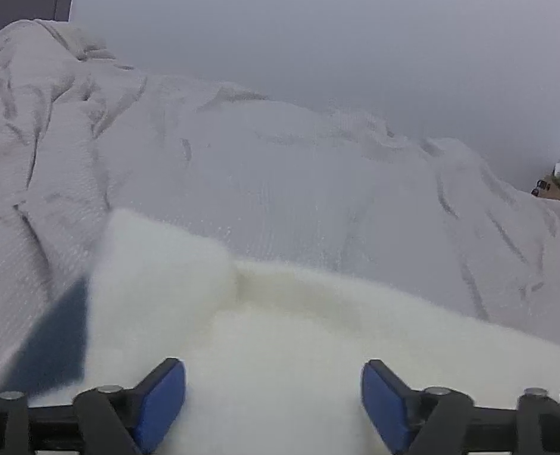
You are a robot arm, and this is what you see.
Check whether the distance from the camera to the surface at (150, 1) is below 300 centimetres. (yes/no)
yes
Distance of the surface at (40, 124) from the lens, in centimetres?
49.5 centimetres
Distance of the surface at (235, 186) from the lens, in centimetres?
50.0 centimetres
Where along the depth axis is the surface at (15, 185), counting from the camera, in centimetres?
37.9 centimetres
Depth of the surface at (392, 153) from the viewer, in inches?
27.2 inches
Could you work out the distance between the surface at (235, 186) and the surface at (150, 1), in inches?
42.2 inches
